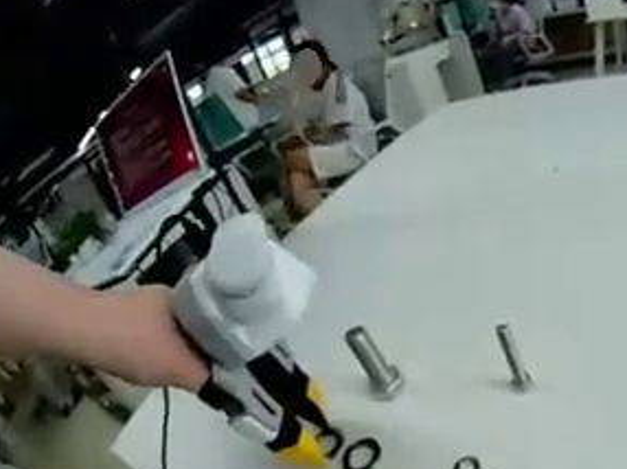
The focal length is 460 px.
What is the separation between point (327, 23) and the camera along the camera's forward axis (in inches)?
214.97

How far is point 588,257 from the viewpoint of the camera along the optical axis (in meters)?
0.392

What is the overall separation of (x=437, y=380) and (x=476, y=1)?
4.070 m

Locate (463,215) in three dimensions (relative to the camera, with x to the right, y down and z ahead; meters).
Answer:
(0.198, -0.028, 0.599)

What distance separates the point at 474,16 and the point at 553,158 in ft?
11.812

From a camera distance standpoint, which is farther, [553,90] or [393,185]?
[553,90]

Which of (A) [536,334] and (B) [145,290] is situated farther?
(A) [536,334]

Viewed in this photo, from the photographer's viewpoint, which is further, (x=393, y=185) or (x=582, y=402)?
(x=393, y=185)

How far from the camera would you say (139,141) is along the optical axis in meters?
0.904

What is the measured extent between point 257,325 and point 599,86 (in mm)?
1006

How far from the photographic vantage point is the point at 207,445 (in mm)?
461

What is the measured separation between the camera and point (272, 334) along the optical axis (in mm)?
274

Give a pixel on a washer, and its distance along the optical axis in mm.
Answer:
(365, 454), 332 mm

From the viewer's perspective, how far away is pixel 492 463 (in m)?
0.262

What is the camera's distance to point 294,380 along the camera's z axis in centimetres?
35.9

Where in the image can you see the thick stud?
(375, 360)

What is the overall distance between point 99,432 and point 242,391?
2.628m

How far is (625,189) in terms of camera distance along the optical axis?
1.526ft

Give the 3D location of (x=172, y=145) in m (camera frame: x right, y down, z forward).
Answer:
(-0.273, -0.172, 0.838)
